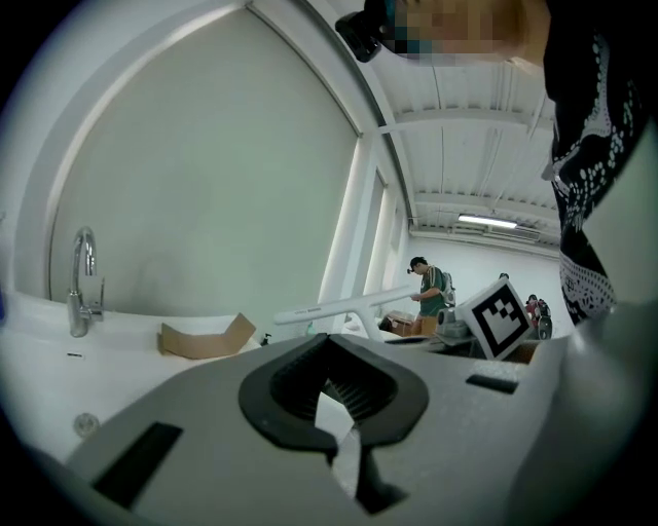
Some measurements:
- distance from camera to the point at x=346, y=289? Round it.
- I'd estimate 124cm.
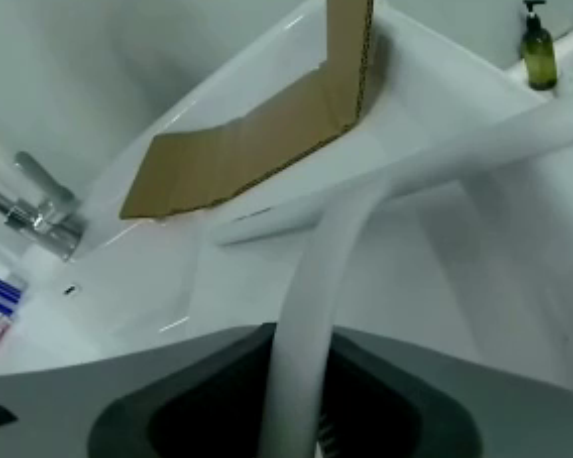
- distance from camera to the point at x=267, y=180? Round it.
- I'd estimate 21cm.
